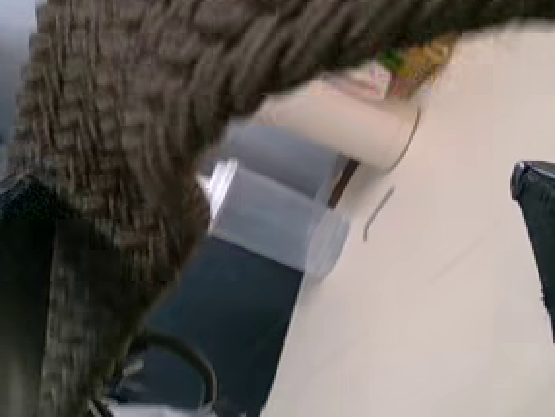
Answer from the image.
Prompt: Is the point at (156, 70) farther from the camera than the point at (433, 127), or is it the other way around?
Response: the point at (433, 127)

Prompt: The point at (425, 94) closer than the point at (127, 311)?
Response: no

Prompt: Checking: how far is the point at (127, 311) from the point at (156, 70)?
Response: 3 cm

